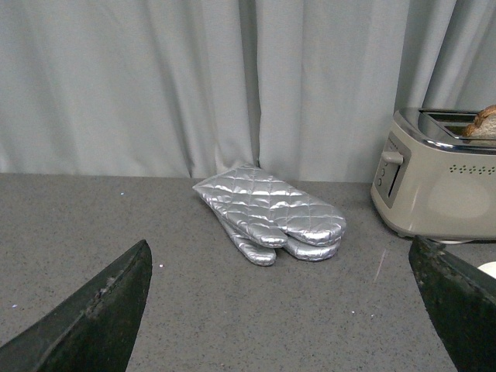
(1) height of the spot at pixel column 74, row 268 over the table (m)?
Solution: 0.000
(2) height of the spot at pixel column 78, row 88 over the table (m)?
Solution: 0.188
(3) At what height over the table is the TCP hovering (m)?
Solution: 0.284
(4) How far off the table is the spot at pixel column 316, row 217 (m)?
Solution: 0.046
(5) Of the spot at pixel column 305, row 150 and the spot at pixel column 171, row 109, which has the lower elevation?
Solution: spot at pixel column 305, row 150
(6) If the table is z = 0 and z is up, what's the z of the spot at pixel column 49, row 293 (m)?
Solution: 0.000
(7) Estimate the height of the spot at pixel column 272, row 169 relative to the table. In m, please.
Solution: 0.034
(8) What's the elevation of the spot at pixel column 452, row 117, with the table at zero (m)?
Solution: 0.186
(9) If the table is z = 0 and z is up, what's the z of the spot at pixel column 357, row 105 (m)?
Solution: 0.176
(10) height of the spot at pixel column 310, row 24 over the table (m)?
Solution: 0.310
